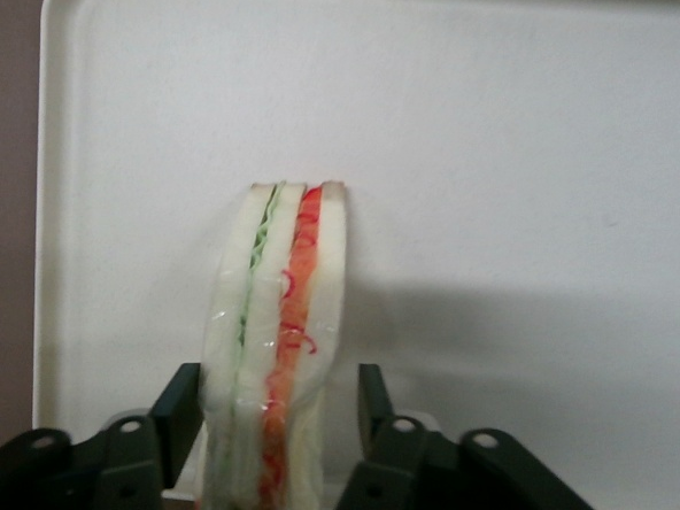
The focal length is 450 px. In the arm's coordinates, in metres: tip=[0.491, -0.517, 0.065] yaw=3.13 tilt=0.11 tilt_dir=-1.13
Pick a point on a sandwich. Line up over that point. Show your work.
Sandwich: at (278, 326)
Going straight down, the gripper lands at: (282, 382)
Error right in the image ≈ 0.002 m
Error up in the image ≈ 0.026 m
Image right, in the arm's axes = (cos(yaw), sin(yaw)) = (cos(3.13), sin(3.13)) = (-1.000, 0.012)
Image up, in the arm's axes = (-sin(yaw), cos(yaw)) = (-0.012, -1.000)
Move = error right × image right + error up × image up = 0.002 × (-1.000, 0.012) + 0.026 × (-0.012, -1.000) = (-0.002, -0.026) m
New position = tip + move = (0.491, -0.517) + (-0.002, -0.026) = (0.489, -0.543) m
Length of the move = √((-0.002)² + (-0.026)²) = 0.026 m
Already lined up (within 0.02 m)? 0.026 ≥ 0.02, so no
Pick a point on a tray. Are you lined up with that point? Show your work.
Tray: at (496, 131)
Going straight down, the gripper lands at: (282, 382)
Error right in the image ≈ 0.097 m
Error up in the image ≈ 0.100 m
Image right, in the arm's axes = (cos(yaw), sin(yaw)) = (cos(3.13), sin(3.13)) = (-1.000, 0.012)
Image up, in the arm's axes = (-sin(yaw), cos(yaw)) = (-0.012, -1.000)
Move = error right × image right + error up × image up = 0.097 × (-1.000, 0.012) + 0.100 × (-0.012, -1.000) = (-0.098, -0.099) m
New position = tip + move = (0.491, -0.517) + (-0.098, -0.099) = (0.393, -0.616) m
Length of the move = √((-0.098)² + (-0.099)²) = 0.139 m
Lined up (within 0.02 m)? 0.139 ≥ 0.02, so no
